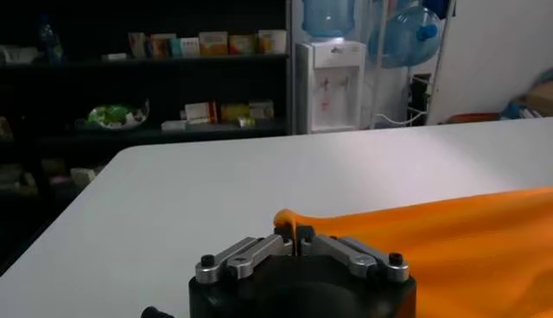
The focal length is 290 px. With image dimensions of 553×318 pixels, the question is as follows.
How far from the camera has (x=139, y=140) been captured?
1.523 m

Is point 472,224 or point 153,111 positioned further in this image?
point 153,111

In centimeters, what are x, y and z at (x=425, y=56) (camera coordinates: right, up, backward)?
(72.8, 52.3, -138.5)

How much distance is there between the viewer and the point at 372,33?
149.3cm

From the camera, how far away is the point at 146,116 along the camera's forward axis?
165.8cm

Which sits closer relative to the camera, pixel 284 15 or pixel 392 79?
pixel 284 15

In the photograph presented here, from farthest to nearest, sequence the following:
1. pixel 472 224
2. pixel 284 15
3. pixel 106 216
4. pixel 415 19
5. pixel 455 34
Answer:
pixel 455 34
pixel 284 15
pixel 415 19
pixel 106 216
pixel 472 224

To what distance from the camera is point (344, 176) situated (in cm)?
41.1

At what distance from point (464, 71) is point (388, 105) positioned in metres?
0.547

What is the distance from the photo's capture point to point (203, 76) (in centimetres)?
166.0

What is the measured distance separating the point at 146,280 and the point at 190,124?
145.6 centimetres

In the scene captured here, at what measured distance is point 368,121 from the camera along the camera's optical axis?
1844mm

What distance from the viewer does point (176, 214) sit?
34.6 centimetres

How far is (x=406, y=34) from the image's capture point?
135.9 centimetres

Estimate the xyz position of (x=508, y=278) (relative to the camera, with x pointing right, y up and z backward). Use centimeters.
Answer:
(19.6, -9.7, -23.9)

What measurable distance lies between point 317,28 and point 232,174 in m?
1.212

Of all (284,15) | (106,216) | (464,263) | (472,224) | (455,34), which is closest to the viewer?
(464,263)

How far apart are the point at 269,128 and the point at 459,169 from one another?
3.991 feet

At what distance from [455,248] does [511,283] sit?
4.5 centimetres

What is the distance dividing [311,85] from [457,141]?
3.211 feet

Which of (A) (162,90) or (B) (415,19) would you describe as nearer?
(B) (415,19)

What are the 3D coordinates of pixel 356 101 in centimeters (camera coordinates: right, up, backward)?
(41.8, 32.5, -149.3)

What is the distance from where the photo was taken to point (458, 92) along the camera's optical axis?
6.329ft
